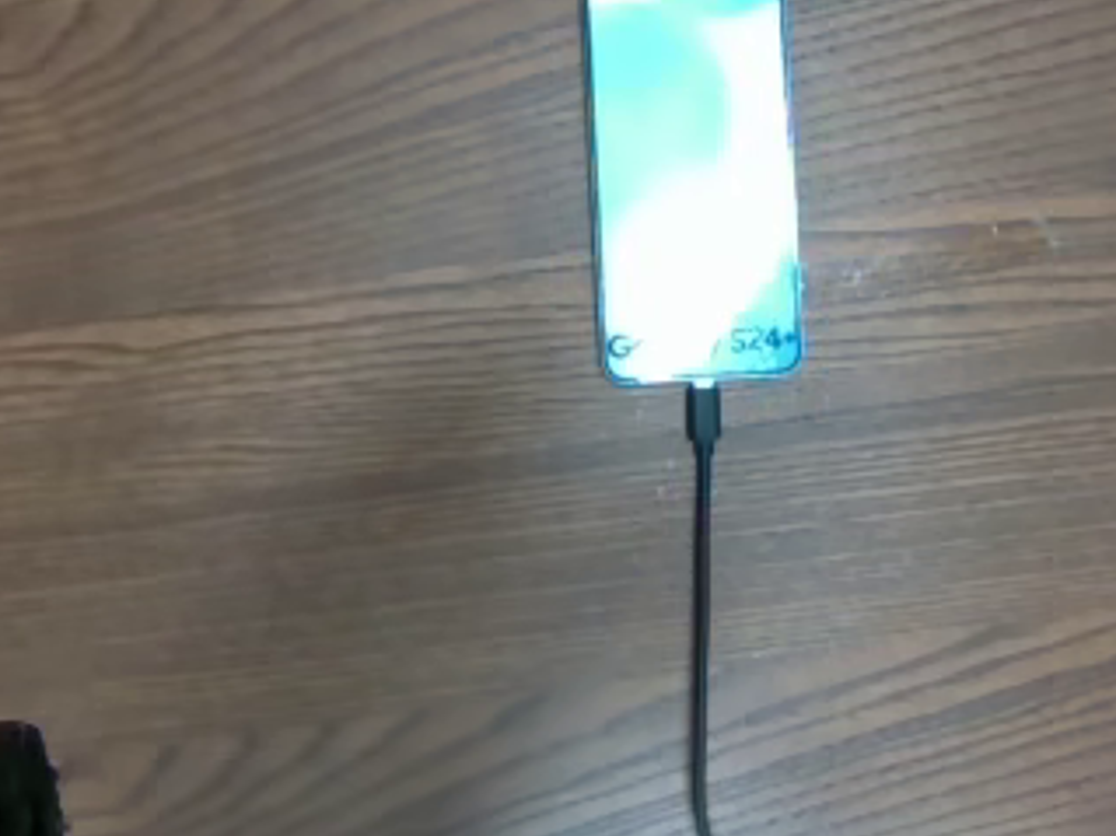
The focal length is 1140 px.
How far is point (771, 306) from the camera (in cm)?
42.6
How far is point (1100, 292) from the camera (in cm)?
43.8
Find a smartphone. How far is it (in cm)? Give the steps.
Position in the image: (687, 43)
Edge pixels: (594, 174), (793, 164)
Size in pixels = √((793 − 594)² + (174 − 164)²) = 199 px
Physical size ≈ 7.4 cm
Distance from the camera = focal length × physical size ÷ size in pixels = 1140 × 7.4 ÷ 199 = 42.4 cm
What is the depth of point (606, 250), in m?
0.425
